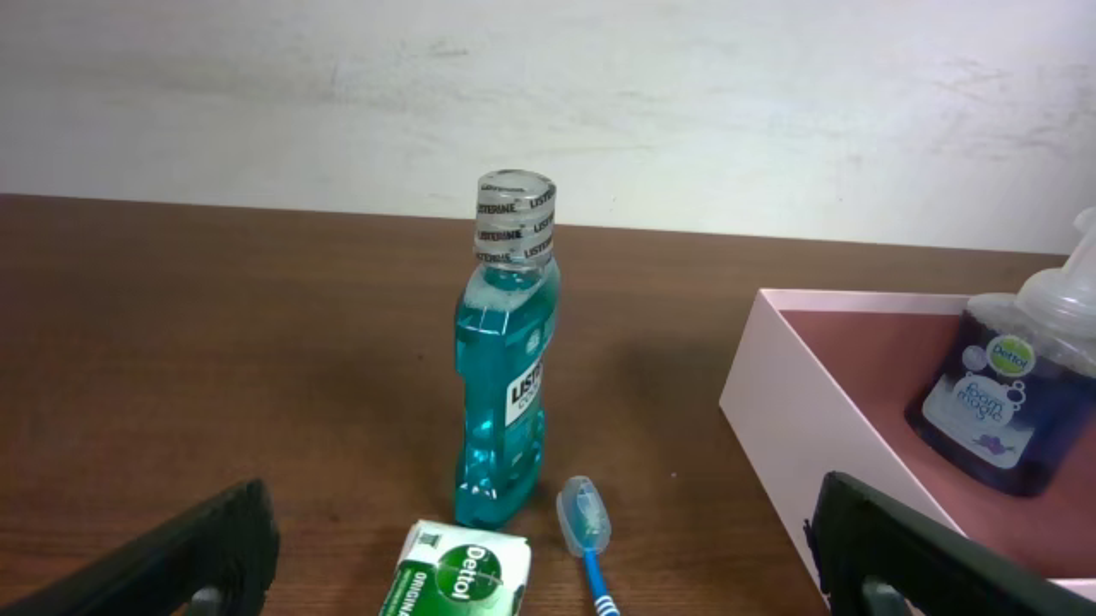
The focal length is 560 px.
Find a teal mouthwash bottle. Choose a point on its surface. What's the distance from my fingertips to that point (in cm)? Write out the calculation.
Where the fingertips would meet: at (544, 506), depth ≈ 9.5 cm
Teal mouthwash bottle: at (511, 291), depth ≈ 22.4 cm
Ahead = object depth − fingertip depth = 22.4 − 9.5 = 12.9 cm
Right of the fingertips ≈ -1.5 cm
Down from the fingertips ≈ -4.1 cm
Straight-line distance = √(ahead² + right² + down²) = √(12.9² + (-1.5)² + (-4.1)²) = 13.6 cm
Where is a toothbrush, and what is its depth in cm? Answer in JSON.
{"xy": [579, 507], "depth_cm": 27.7}
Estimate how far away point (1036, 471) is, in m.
0.322
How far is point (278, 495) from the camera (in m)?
0.289
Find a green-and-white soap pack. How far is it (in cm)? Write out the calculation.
Position in the image: (463, 570)
Edge pixels: (398, 567), (525, 588)
Apparent span = √((525 − 398)² + (588 − 567)²) = 129 px
Physical span ≈ 5.3 cm
Depth = focal length × physical span ÷ apparent span = 560 × 5.3 ÷ 129 = 23.0 cm
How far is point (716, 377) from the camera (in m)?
0.413
